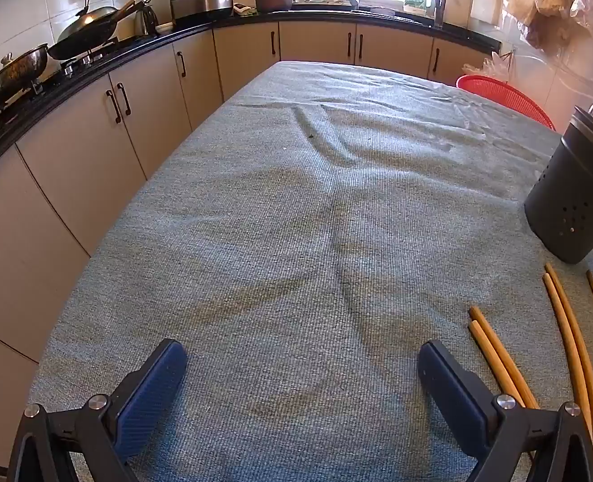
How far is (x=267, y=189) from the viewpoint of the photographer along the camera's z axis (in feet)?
0.574

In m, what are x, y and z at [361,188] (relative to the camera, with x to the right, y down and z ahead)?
(0.043, -0.035, 0.176)

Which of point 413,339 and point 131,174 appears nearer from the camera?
point 413,339

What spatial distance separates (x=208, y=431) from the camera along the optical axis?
85mm

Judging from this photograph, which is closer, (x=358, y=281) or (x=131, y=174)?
(x=358, y=281)

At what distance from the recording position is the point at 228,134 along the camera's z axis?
0.227 m

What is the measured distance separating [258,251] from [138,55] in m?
1.030

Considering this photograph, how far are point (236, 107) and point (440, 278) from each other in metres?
0.255

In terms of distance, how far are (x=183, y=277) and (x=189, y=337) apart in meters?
0.033

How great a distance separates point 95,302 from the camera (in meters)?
0.120

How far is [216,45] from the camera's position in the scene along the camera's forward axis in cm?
114.1

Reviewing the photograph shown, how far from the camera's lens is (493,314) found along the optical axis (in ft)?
0.378

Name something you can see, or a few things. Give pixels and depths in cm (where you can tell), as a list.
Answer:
- holder [583,197]
- tablecloth [286,232]: 15.1 cm

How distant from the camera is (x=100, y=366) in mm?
97

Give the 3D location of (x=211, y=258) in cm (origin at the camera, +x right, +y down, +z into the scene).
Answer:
(-4.4, 0.9, 14.0)

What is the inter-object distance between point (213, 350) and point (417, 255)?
0.114 metres

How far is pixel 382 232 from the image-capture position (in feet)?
0.496

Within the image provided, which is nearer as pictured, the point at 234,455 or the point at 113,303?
the point at 234,455
